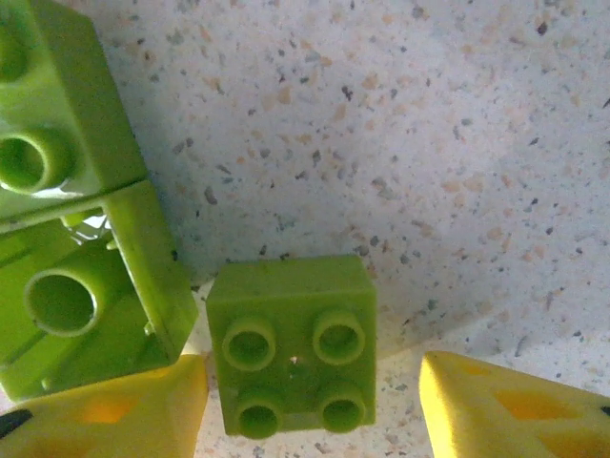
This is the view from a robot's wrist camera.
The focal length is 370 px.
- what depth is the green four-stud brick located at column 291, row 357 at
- 0.07 m
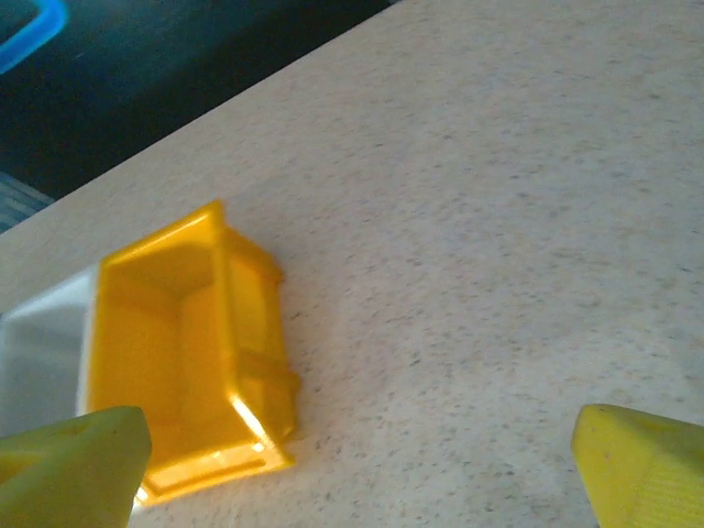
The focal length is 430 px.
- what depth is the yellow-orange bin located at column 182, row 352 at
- 0.36 m
